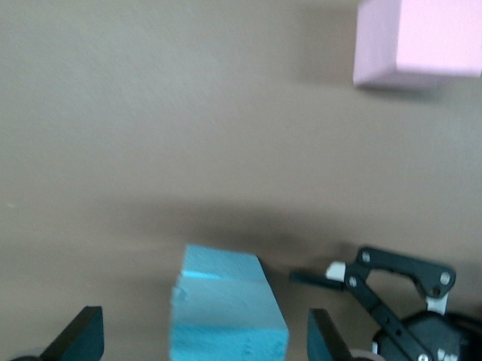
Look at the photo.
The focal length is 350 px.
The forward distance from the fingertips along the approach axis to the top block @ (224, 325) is 7 millimeters.
